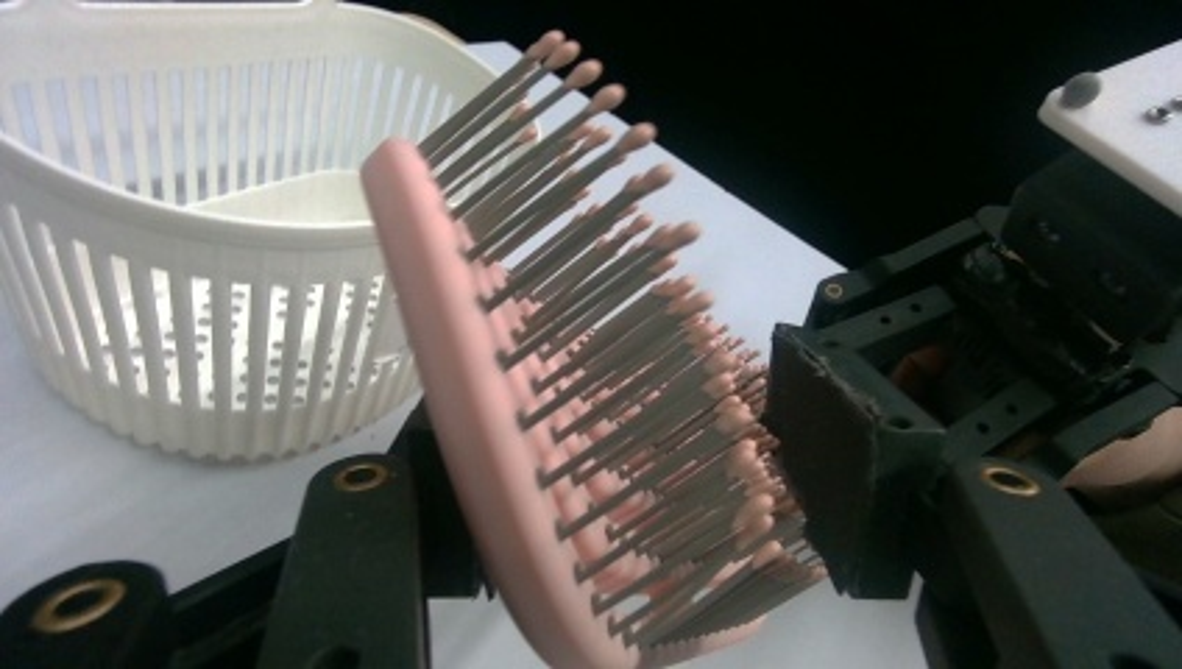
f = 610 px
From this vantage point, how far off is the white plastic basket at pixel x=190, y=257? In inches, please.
about 5.1 in
